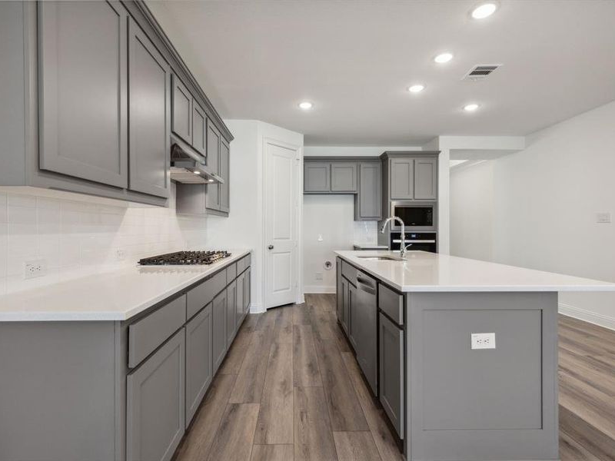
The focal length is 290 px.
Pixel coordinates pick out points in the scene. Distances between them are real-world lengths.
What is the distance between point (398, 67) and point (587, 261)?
141 inches

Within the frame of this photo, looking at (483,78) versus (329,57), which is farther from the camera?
(483,78)

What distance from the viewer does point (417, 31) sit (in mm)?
2247

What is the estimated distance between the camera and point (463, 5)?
2.00 metres

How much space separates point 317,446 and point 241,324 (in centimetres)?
195

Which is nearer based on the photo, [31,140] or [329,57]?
[31,140]

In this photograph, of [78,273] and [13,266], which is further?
[78,273]

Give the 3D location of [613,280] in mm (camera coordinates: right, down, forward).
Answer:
(3644, 592, 3608)

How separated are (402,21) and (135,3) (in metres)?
1.76

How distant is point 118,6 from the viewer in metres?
1.34

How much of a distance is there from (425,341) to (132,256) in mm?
2082

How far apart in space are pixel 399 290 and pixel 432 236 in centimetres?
365

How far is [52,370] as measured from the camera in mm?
945

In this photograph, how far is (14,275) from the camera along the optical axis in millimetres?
1194

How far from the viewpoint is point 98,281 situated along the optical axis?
4.95ft

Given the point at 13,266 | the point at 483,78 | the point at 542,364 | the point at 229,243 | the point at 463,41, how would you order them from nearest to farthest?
the point at 13,266 → the point at 542,364 → the point at 463,41 → the point at 483,78 → the point at 229,243

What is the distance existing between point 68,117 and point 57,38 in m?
0.27

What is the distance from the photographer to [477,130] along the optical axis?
15.3 ft

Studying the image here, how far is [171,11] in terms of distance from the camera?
1962 mm

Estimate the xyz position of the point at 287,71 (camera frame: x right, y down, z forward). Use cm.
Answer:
(-19, -153, 277)

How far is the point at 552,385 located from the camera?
1.49 metres

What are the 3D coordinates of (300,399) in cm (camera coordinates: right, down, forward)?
(-5, 117, 198)

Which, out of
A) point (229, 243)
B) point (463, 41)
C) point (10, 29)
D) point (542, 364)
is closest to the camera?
point (10, 29)
